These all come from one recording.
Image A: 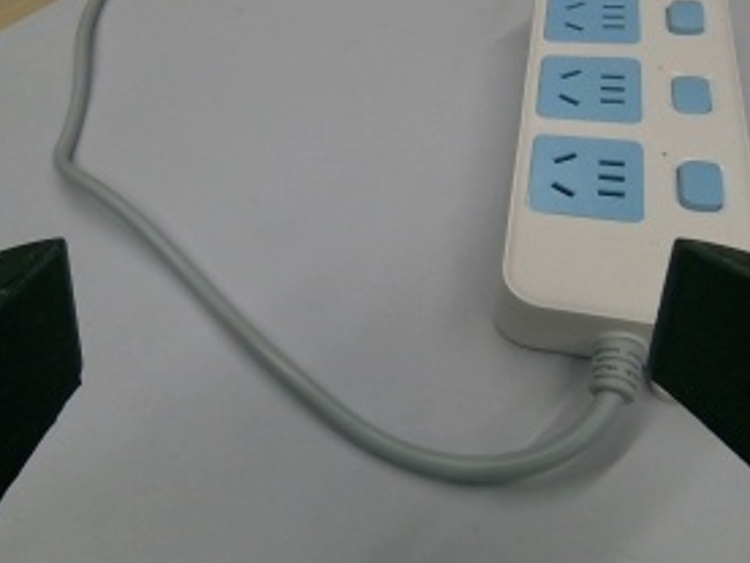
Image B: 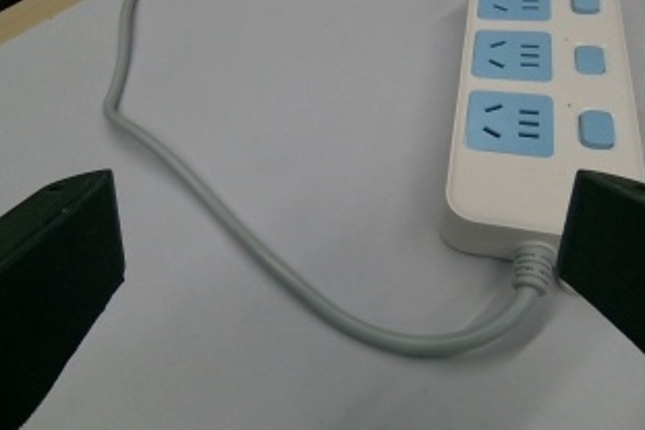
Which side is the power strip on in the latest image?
Right.
